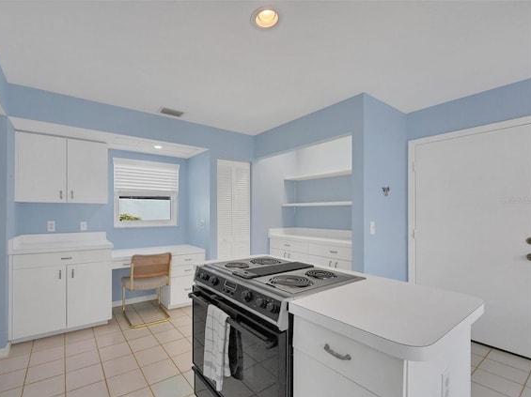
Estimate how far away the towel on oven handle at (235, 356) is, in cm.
143.5
